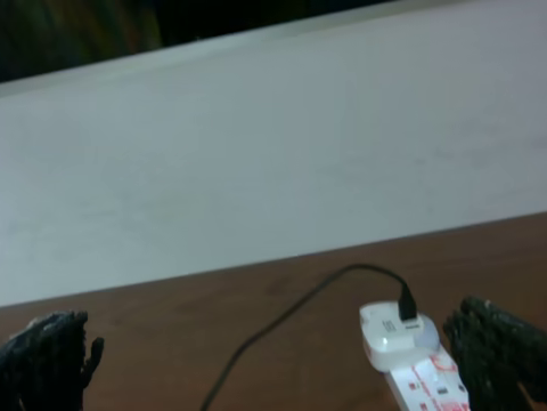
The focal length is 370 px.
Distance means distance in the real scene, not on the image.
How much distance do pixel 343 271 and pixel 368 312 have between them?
0.496ft

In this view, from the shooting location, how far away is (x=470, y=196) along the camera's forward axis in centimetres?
64.7

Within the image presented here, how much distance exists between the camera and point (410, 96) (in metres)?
0.583

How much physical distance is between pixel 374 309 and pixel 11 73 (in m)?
0.654

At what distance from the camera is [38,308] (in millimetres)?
643

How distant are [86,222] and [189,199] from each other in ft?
0.601

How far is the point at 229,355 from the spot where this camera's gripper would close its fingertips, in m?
0.392

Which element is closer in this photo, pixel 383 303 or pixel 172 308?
pixel 383 303

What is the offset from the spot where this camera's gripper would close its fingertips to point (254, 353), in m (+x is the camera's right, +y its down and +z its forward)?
(-0.019, 0.146, 0.356)

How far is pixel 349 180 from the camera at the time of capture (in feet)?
2.041

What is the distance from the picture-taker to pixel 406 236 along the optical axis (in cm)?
65.8

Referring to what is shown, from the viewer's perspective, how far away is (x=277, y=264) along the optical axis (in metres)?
0.645

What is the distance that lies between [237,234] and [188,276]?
12.2 cm

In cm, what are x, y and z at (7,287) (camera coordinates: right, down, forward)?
(-48.3, 14.8, 64.5)

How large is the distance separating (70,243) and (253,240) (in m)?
0.319

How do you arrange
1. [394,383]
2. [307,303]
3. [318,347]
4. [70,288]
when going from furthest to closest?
[70,288]
[307,303]
[318,347]
[394,383]

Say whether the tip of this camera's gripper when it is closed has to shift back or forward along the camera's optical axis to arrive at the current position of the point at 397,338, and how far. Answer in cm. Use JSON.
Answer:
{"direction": "forward", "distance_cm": 25.9}

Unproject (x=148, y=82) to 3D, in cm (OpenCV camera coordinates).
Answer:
(-18.9, -18.5, 54.9)

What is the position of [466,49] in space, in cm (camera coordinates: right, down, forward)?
(29.1, -23.5, 56.6)

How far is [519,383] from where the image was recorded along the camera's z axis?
0.235 ft

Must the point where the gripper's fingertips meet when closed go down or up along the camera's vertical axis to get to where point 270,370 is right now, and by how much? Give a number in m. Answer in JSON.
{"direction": "down", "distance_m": 0.153}

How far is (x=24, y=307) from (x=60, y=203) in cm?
22.3

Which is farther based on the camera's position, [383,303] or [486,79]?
[486,79]

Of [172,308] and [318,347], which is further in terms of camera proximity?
[172,308]

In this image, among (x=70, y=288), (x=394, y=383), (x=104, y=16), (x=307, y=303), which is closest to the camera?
(x=394, y=383)

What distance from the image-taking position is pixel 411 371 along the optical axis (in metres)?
0.354

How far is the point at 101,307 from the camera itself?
2.010 feet
